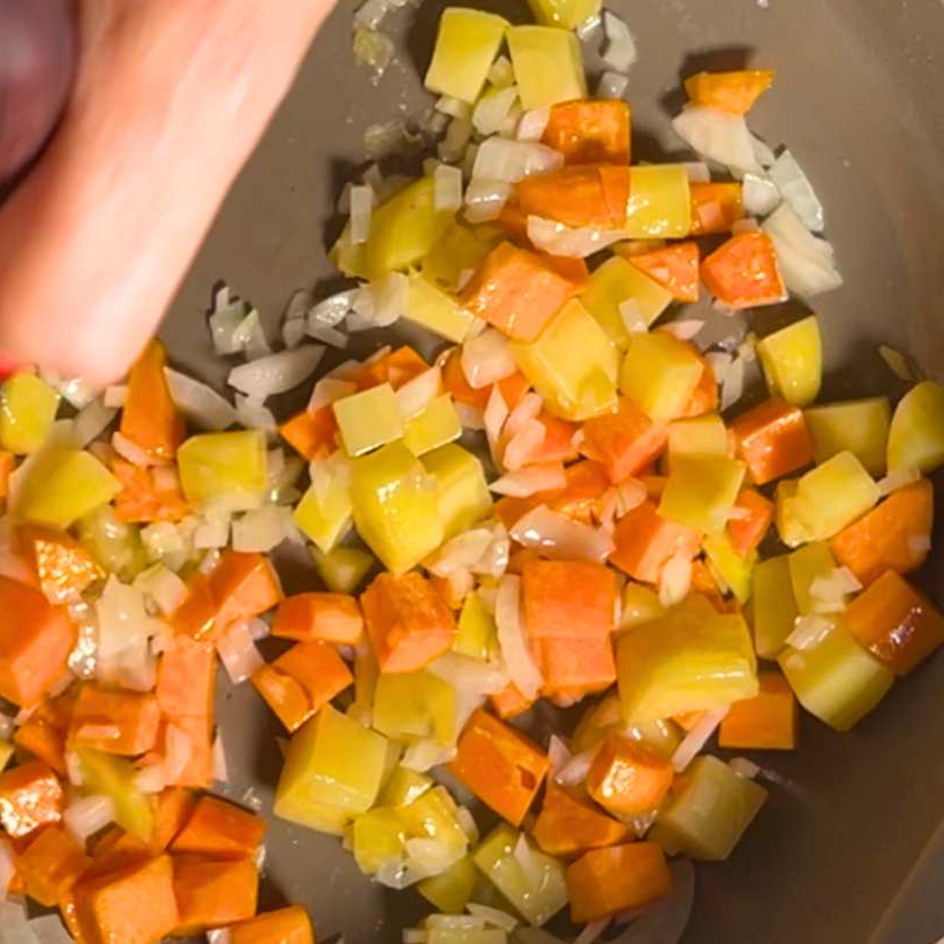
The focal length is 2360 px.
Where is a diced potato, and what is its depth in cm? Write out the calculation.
Location: (685, 664)
Endpoints: (619, 684), (749, 643)
Apparent size = sqrt((749 - 619)^2 + (684 - 643)^2) = 136 px
Actual size: about 2.6 cm
Depth = focal length * actual size / apparent size = 2360 * 2.6 / 136 = 45.1 cm
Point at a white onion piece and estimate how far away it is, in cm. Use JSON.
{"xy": [636, 941], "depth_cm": 45.9}
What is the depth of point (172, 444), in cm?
47.4
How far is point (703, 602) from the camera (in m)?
0.467
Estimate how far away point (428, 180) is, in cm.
47.2
